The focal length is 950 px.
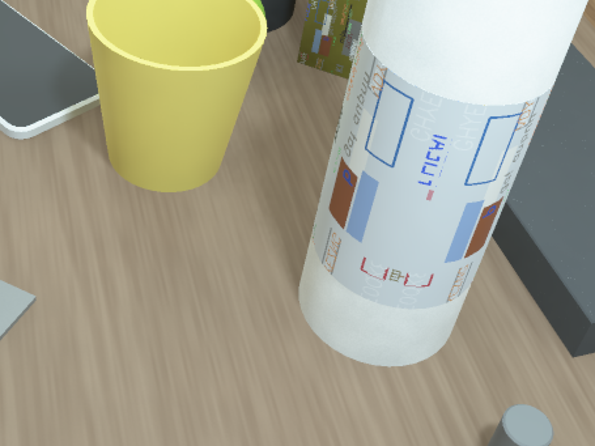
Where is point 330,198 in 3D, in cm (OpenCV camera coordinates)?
(1.4, -1.0, 39.8)

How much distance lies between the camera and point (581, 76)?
0.58 meters

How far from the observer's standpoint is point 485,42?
1.022 ft

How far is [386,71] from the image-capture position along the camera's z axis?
0.34 m

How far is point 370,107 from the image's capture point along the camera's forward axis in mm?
352

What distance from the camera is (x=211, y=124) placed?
45.9 centimetres

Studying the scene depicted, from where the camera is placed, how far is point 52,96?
20.38 inches

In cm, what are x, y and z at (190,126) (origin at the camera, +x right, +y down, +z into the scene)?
(-5.1, -4.6, 45.3)

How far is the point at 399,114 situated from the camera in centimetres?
34.2

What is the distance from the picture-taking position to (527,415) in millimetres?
391

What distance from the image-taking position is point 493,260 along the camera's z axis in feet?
1.62
